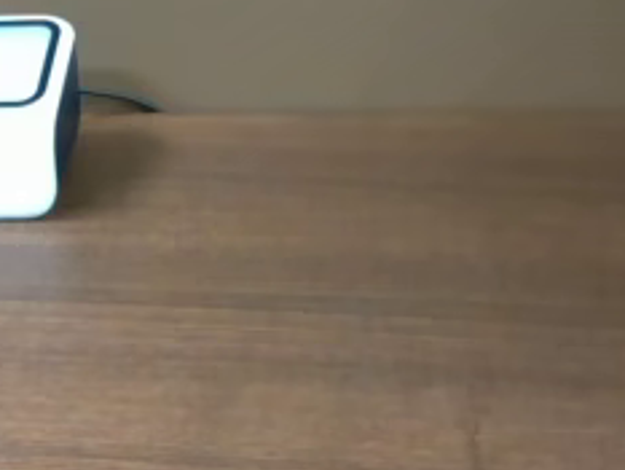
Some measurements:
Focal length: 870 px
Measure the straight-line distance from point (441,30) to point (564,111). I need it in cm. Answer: 10.8 cm
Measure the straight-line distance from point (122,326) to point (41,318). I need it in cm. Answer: 4.1 cm
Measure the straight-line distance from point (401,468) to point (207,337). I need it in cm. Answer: 11.1 cm
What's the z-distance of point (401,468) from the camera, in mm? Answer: 349 mm
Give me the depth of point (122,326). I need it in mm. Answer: 419 mm
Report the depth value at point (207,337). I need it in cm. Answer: 41.2 cm
